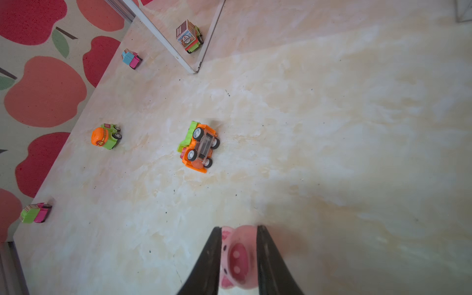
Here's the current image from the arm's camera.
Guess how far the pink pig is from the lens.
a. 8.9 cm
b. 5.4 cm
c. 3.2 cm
a. 8.9 cm
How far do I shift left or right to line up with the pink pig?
0.1 cm right
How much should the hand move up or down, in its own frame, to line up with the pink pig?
1.0 cm down
